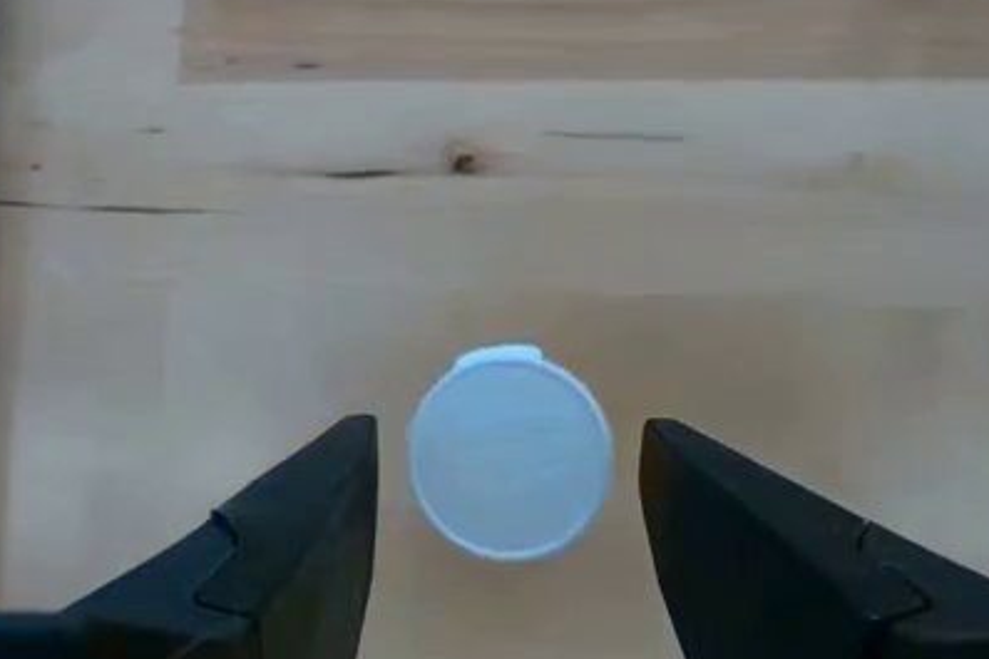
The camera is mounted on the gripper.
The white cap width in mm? Maybe 27 mm.
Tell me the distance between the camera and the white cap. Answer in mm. Estimated at 107 mm.
